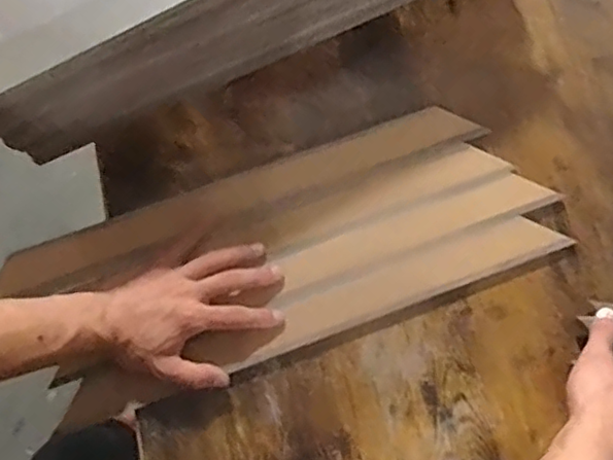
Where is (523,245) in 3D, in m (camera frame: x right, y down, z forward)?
(0.219, 0.016, 0.633)

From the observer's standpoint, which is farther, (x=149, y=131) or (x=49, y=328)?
(x=149, y=131)

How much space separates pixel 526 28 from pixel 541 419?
40.7cm

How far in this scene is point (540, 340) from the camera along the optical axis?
61.8 cm

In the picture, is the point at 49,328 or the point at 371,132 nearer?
the point at 49,328

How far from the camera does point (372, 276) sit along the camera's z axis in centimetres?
62.4

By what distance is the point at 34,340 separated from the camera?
0.49 meters

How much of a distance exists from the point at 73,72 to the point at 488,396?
47.1 cm

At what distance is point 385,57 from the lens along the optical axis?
66.9 centimetres

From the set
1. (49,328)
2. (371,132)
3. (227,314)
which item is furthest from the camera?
(371,132)

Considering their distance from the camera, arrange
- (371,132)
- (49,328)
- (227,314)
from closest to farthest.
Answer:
(49,328)
(227,314)
(371,132)

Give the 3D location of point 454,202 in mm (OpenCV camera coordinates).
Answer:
(151, -28, 638)

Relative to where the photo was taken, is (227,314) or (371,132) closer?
(227,314)

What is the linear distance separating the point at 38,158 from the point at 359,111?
0.32 meters

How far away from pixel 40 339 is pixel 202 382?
0.15 meters

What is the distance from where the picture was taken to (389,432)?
595mm

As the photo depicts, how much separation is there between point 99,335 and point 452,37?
468 mm

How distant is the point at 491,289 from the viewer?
62.2 cm

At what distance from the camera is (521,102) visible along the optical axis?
66.6 centimetres

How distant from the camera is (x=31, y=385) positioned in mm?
1350

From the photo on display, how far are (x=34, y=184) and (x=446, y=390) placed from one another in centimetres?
128.7

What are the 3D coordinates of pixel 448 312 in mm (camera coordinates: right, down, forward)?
(139, 81, 616)

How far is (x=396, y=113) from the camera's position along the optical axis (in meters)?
0.67
